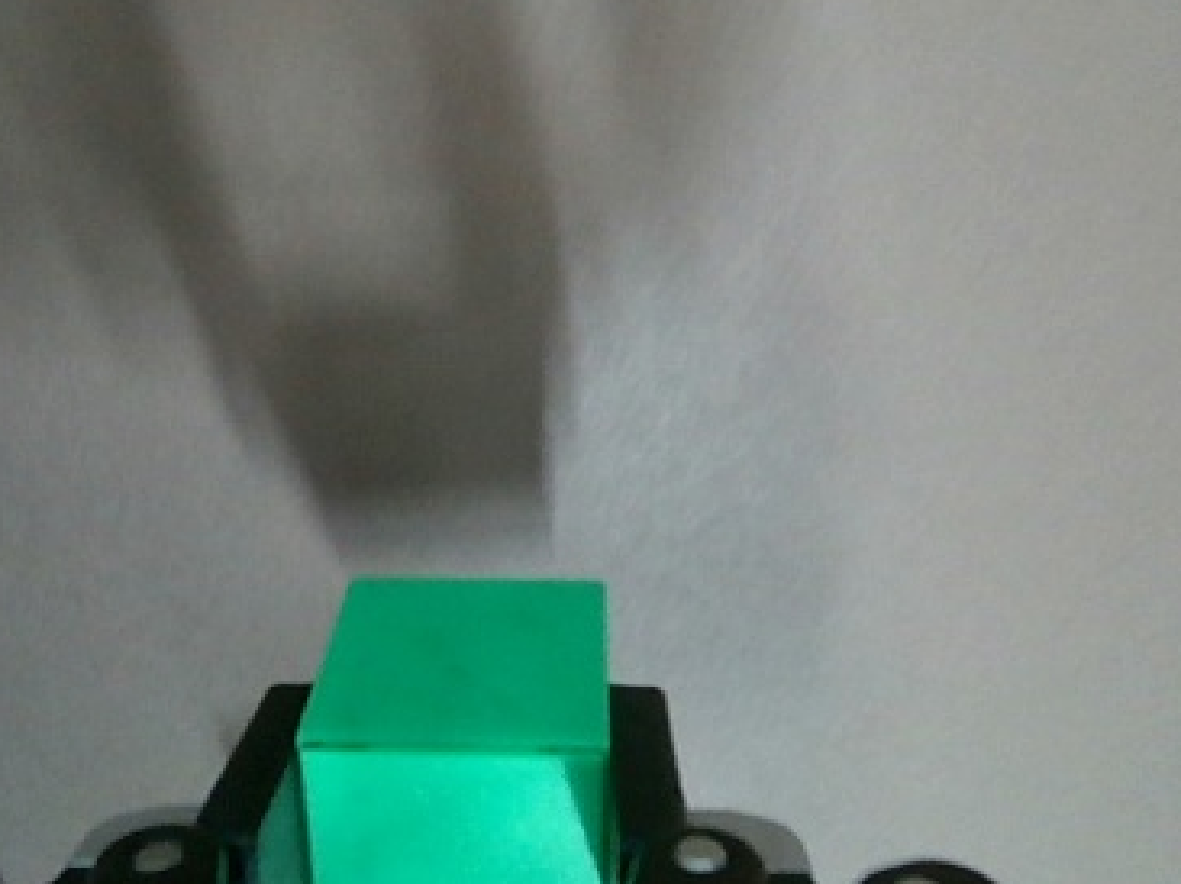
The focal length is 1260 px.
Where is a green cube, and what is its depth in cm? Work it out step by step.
Position in the image: (456, 721)
Edge pixels: (304, 779), (608, 779)
Span in the image = 608 - 304 = 304 px
Real span ~ 3.2 cm
Distance from the camera = focal length * real span / span in the image = 1260 * 3.2 / 304 = 13.3 cm
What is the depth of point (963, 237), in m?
0.182
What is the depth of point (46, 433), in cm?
19.4
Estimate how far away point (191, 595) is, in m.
0.210
